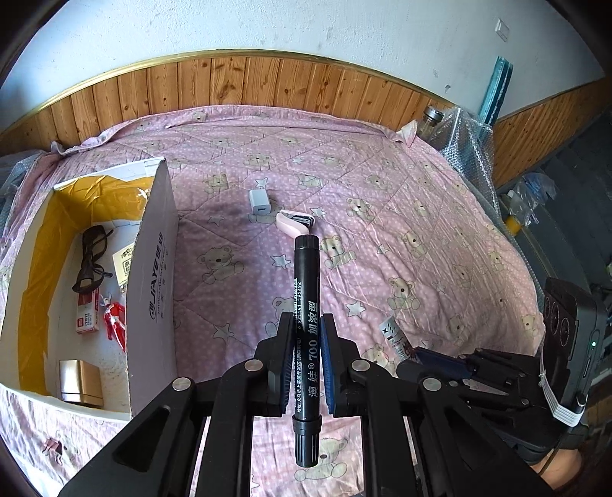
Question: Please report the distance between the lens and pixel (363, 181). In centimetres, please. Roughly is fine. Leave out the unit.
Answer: 50

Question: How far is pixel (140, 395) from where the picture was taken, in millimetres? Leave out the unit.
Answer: 113

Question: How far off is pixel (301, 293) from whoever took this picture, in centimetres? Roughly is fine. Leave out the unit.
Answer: 12

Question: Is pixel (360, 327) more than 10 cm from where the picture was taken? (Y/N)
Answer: Y

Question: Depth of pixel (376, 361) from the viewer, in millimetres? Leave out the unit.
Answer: 274

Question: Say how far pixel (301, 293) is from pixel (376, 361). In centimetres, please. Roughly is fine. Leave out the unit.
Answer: 21

